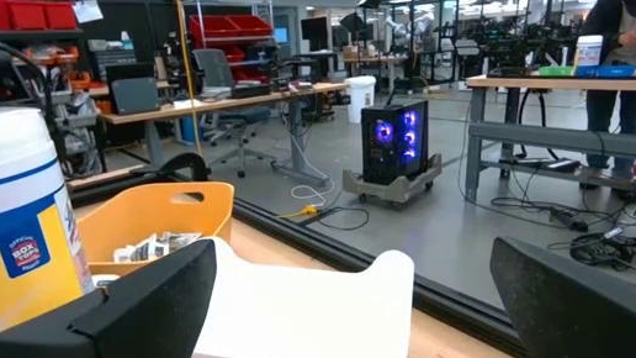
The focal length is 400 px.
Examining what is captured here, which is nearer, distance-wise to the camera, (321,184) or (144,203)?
(144,203)

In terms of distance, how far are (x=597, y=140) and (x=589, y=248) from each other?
63.4 centimetres

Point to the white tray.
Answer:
(289, 319)

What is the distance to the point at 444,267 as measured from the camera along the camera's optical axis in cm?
204.3

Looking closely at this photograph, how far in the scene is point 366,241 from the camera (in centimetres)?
236.8

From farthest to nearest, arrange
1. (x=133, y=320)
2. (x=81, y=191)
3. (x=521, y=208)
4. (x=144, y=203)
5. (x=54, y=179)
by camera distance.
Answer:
(x=521, y=208)
(x=81, y=191)
(x=144, y=203)
(x=54, y=179)
(x=133, y=320)

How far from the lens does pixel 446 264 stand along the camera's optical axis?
2067mm

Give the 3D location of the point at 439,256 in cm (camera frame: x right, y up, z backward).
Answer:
(65.1, -41.5, -214.9)

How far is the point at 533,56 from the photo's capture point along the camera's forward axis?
2394 millimetres

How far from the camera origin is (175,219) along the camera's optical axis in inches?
19.79

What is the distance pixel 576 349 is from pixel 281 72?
366.2cm

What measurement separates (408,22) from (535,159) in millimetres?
2840

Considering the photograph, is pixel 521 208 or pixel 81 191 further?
pixel 521 208

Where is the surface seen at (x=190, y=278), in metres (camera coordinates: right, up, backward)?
(-0.029, -0.022, -0.089)

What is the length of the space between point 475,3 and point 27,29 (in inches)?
172.60

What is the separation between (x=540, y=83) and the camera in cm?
162.0

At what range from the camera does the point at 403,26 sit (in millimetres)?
5136

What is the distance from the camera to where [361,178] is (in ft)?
10.170
